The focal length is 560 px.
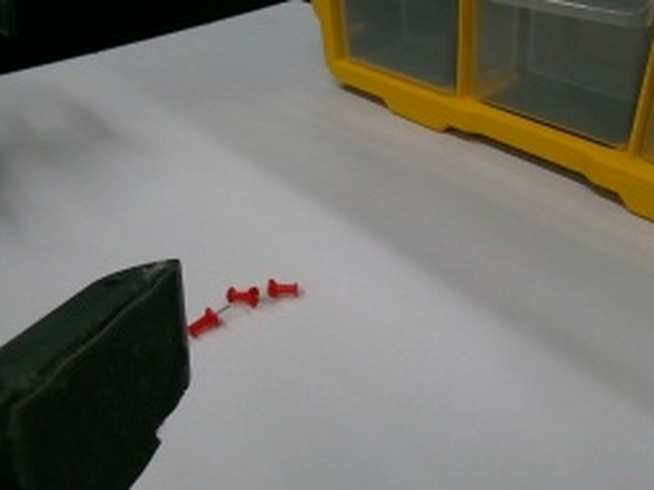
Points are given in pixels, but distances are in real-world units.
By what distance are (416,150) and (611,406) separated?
21.1 cm

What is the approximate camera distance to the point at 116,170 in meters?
0.385

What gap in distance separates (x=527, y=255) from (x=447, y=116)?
0.135 meters

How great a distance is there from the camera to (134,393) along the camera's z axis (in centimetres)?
8.1

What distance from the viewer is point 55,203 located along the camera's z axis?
359 mm

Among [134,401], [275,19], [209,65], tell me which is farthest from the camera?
[275,19]

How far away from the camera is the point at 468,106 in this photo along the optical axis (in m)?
0.350

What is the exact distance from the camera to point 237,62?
0.532 meters

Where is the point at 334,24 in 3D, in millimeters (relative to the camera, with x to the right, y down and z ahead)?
(7, -166, 418)

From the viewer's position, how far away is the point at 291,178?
350 mm

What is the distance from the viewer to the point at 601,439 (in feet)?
0.595

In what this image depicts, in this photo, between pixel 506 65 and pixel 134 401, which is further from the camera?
pixel 506 65

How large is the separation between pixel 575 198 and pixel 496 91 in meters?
0.089

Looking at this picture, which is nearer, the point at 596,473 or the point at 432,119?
the point at 596,473

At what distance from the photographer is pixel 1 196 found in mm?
375

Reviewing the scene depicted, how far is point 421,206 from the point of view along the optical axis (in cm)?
30.7

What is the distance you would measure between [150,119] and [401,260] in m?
0.264

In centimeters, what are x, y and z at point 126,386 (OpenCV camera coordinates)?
(-2.6, 1.9, 7.9)

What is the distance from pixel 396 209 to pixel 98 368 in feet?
0.811

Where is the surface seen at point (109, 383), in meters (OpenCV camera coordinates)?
(-0.027, 0.018, 0.075)

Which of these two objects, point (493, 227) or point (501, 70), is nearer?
point (493, 227)

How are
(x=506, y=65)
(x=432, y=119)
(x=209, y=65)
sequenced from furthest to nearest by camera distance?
(x=209, y=65), (x=432, y=119), (x=506, y=65)
